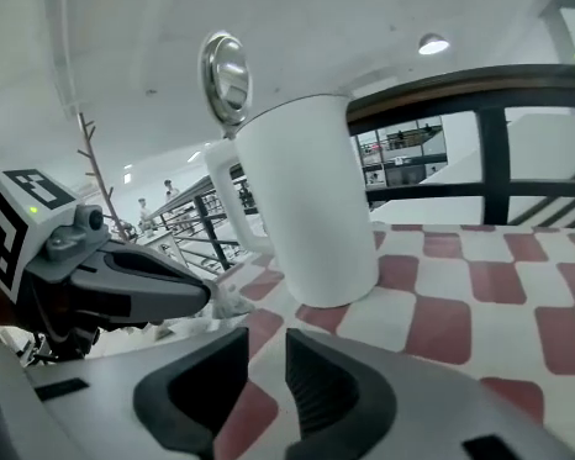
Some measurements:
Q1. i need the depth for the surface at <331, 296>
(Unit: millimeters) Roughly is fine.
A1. 223 millimetres

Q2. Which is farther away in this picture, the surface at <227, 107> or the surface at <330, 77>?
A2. the surface at <330, 77>

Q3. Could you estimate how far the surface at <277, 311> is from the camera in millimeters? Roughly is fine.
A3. 251 millimetres

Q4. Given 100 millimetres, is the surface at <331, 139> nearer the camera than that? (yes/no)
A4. no

